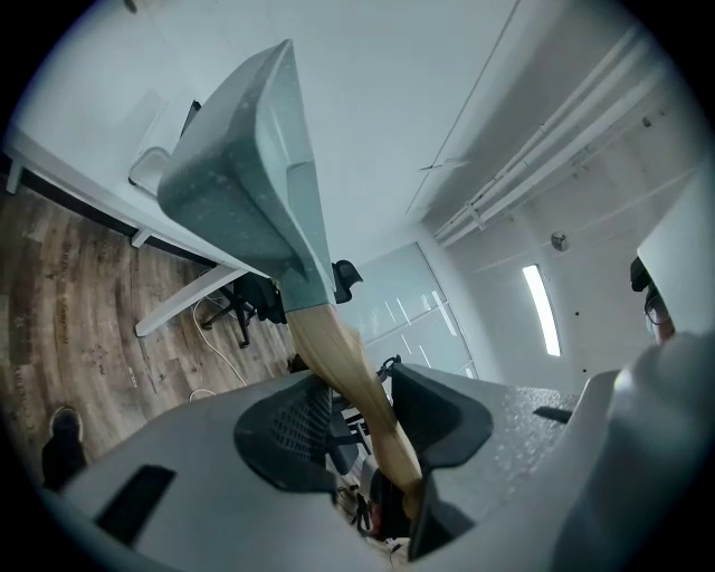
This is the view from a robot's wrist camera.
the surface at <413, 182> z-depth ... 1.51 metres.
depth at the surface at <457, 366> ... 2.46 metres.
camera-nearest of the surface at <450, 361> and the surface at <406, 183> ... The surface at <406, 183>.
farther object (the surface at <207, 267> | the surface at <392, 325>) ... The surface at <392, 325>.
